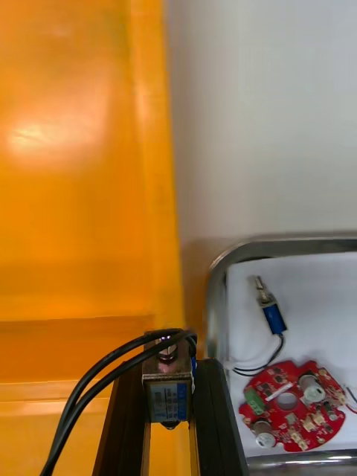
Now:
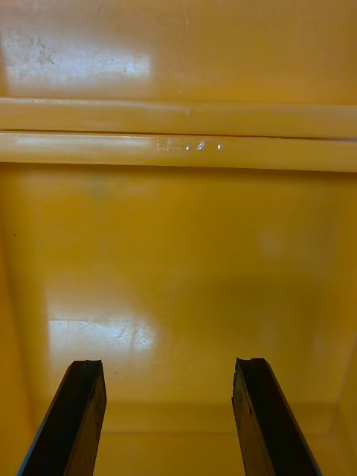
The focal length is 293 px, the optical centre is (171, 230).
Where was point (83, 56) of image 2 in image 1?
out of view
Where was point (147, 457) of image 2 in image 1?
out of view
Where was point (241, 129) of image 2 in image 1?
out of view
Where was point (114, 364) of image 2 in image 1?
out of view
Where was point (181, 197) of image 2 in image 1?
out of view
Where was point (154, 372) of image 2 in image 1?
out of view
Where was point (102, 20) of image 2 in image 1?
out of view
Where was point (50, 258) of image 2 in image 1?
out of view
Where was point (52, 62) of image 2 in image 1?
out of view
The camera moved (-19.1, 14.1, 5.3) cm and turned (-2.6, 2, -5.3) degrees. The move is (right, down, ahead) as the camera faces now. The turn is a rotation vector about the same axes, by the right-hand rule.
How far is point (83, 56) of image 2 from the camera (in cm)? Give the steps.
In image 1: out of view, so can't triangulate
Depth by eye ≈ 18.8 cm
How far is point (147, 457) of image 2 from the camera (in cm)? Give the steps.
In image 1: out of view, so can't triangulate
Depth by eye ≈ 27.4 cm
